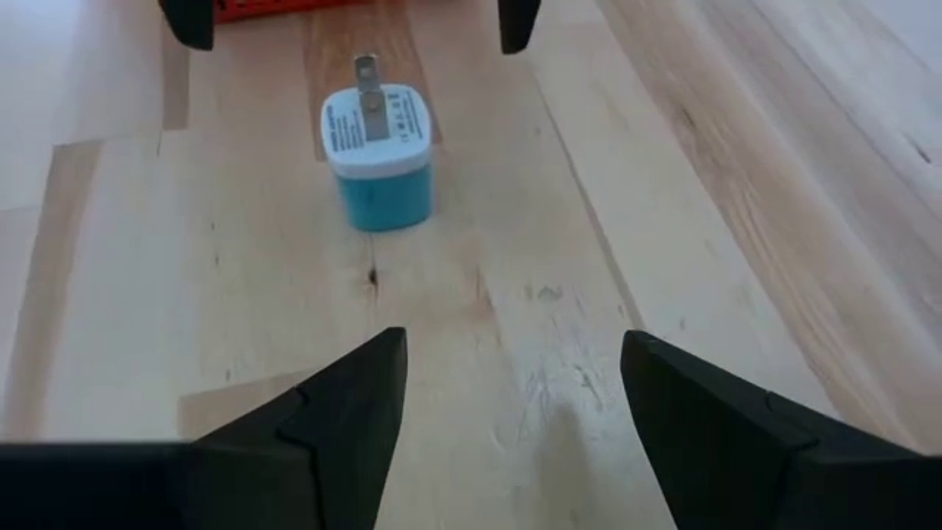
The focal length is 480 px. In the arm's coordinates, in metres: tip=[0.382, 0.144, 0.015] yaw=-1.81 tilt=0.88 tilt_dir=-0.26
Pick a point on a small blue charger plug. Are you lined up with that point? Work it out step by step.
Small blue charger plug: pixel (380, 155)
Going straight down, the gripper lands at: (507, 385)
Gap right in the image: about -0.036 m
Gap up in the image: about 0.052 m
Image right, in the arm's axes = (cos(yaw), sin(yaw)) = (cos(-1.81), sin(-1.81)) = (-0.237, -0.972)
Image up, in the arm's axes = (-sin(yaw), cos(yaw)) = (0.972, -0.237)
Move = gap right * image right + gap up * image up = -0.036 * (-0.237, -0.972) + 0.052 * (0.972, -0.237) = (0.059, 0.023) m
Target = tip + move = (0.382, 0.144) + (0.059, 0.023) = (0.441, 0.167) m
Distance to move = sqrt(0.059^2 + 0.023^2) = 0.063 m
Lined up (within 0.02 m)? 0.063 >= 0.02, so no
